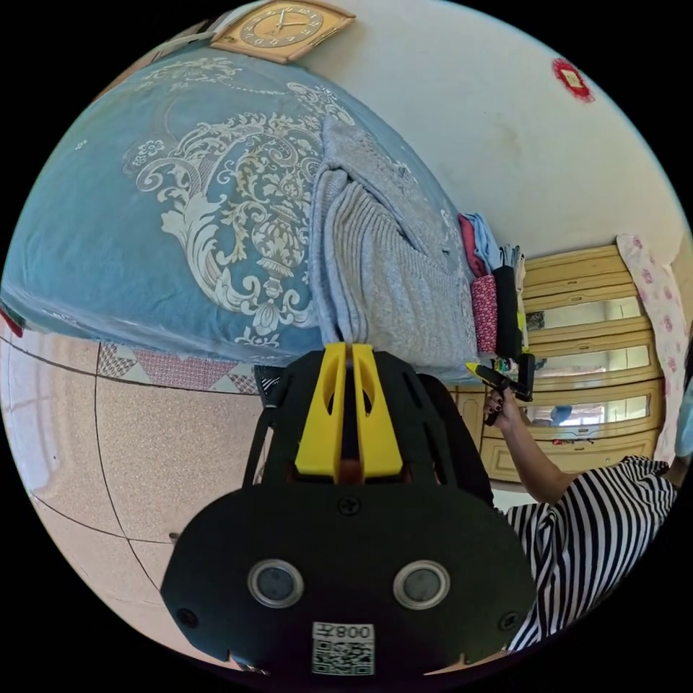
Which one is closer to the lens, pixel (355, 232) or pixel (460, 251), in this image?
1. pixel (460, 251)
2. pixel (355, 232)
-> 2. pixel (355, 232)
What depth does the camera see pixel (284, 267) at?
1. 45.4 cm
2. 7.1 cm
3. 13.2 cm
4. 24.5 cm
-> 4. 24.5 cm
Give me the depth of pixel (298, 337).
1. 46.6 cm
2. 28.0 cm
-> 2. 28.0 cm
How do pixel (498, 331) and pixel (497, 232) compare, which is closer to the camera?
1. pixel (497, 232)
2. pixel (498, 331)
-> 2. pixel (498, 331)
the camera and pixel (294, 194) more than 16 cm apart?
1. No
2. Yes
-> 2. Yes
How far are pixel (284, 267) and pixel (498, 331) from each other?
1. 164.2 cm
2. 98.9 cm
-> 2. 98.9 cm
